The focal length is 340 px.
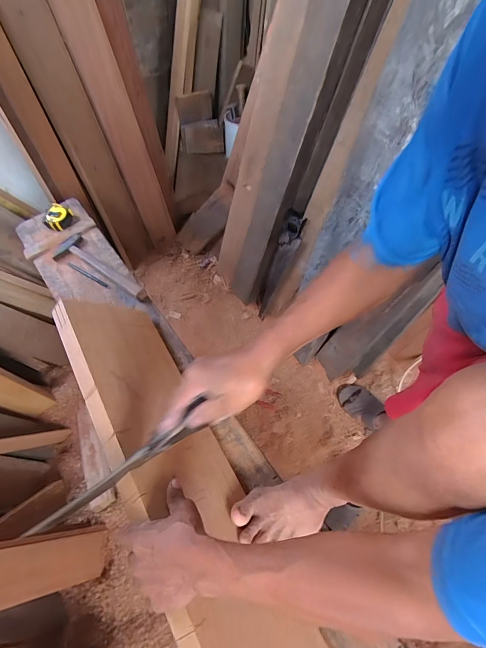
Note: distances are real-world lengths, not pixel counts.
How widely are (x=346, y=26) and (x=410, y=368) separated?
41.30 inches

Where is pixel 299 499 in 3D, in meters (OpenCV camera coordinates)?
(0.093, 0.285, 0.546)

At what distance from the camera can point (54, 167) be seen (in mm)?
1098

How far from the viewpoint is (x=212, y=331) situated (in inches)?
54.26

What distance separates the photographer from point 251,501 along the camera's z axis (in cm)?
54.7

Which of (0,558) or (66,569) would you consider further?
(66,569)

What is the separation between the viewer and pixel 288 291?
1253mm

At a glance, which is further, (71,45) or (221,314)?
(221,314)

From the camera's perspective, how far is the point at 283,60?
0.98 metres

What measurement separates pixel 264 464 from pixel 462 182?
1.768 ft

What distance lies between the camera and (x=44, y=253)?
0.85 metres

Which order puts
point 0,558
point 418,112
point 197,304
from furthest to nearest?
point 197,304 → point 418,112 → point 0,558

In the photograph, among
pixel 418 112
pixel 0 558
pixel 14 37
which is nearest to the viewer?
pixel 0 558

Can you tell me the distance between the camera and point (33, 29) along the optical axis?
80.0 centimetres

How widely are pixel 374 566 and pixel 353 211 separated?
0.78 m

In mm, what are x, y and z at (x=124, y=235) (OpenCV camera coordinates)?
(-498, -370, 1403)

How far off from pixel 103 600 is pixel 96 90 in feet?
4.60

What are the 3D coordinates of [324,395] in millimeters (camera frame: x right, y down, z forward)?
(308, 271, 1270)

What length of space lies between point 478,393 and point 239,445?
1.525ft

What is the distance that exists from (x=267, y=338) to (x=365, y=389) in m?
0.99

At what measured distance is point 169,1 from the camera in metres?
1.47

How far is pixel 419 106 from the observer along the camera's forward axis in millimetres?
684

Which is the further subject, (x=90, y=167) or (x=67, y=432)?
(x=90, y=167)
